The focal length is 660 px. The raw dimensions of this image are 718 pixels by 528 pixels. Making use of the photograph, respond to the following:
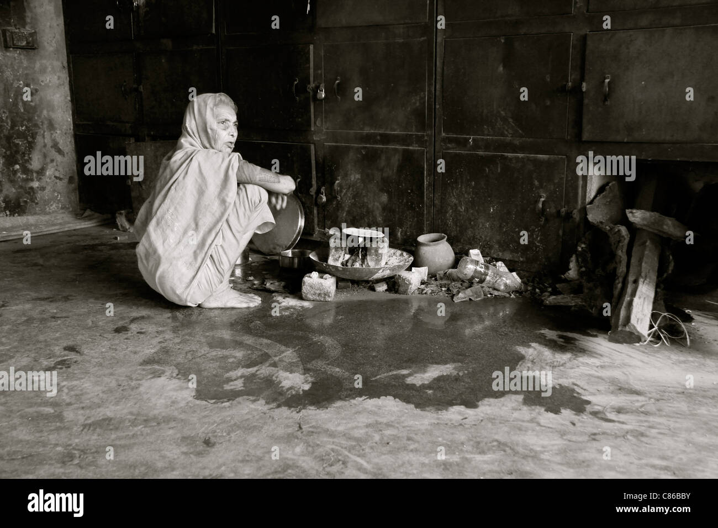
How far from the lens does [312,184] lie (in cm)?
510

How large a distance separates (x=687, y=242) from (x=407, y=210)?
183 cm

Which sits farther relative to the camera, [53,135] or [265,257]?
[53,135]

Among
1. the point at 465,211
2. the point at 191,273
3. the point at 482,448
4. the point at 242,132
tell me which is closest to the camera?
the point at 482,448

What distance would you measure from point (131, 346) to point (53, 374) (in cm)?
41

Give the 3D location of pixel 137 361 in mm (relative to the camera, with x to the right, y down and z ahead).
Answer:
(-1047, 462, 3123)

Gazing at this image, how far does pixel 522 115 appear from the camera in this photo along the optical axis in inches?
164

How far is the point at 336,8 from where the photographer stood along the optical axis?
4688 millimetres

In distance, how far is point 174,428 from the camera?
249 centimetres

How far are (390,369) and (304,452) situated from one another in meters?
0.80

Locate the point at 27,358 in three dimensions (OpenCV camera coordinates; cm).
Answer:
(-158, 45, 316)

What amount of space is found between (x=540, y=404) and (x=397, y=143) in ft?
8.15

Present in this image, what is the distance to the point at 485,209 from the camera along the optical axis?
4.42 metres

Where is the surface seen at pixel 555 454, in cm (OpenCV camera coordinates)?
(68, 66, 228)

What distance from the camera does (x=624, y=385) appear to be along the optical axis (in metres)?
2.83

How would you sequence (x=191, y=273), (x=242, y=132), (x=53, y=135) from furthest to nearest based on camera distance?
(x=53, y=135)
(x=242, y=132)
(x=191, y=273)

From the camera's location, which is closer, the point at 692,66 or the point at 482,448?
the point at 482,448

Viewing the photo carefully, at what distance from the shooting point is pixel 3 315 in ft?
12.3

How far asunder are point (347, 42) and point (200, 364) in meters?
2.69

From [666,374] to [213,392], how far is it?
6.51 feet

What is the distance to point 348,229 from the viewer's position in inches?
172

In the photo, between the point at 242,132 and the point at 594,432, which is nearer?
the point at 594,432

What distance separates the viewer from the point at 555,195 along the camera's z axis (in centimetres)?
414
